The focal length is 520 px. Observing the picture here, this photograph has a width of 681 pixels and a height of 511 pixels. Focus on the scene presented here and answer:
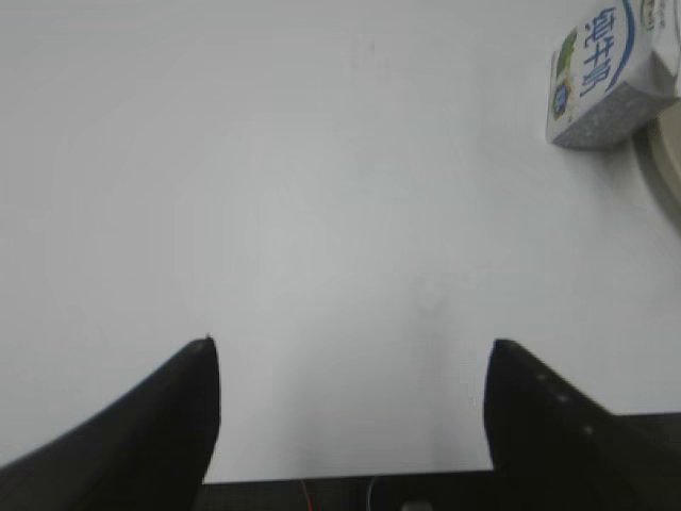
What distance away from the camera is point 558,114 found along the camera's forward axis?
1.048ft

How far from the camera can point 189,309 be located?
0.288m

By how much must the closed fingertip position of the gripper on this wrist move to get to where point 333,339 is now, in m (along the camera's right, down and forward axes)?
(-0.008, 0.021, 0.165)

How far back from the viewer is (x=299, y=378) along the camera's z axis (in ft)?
0.916

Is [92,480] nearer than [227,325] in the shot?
Yes

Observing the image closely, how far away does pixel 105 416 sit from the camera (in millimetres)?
85

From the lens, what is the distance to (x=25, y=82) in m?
0.321

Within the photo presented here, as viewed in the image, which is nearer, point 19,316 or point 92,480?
point 92,480

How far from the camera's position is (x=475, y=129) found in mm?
323

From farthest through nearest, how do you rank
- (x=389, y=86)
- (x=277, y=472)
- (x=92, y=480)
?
1. (x=389, y=86)
2. (x=277, y=472)
3. (x=92, y=480)

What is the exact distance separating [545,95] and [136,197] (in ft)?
0.843

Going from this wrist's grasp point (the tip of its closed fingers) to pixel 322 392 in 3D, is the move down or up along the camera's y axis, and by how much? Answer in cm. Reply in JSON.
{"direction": "down", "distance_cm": 4.8}

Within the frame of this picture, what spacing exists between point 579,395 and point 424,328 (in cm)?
19.8

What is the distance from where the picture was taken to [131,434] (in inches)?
3.11

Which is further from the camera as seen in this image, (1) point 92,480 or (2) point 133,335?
(2) point 133,335

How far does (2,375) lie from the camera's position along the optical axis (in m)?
0.275

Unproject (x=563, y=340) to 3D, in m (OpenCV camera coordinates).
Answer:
(0.122, 0.055, 0.291)

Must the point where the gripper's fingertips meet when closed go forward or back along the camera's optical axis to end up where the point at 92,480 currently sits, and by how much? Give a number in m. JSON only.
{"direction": "back", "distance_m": 0.053}

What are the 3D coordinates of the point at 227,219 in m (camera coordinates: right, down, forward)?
(-0.068, -0.012, 0.303)

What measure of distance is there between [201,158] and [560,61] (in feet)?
0.756

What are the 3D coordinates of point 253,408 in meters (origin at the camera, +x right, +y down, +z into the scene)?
(-0.047, 0.088, 0.274)

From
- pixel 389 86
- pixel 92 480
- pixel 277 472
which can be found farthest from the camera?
pixel 389 86

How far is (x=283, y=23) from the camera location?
0.338 meters

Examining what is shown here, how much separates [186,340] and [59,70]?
18.6cm

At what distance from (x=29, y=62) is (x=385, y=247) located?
0.247m

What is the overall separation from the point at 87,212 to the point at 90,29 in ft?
0.400

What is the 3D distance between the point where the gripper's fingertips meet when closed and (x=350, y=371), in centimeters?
16.5
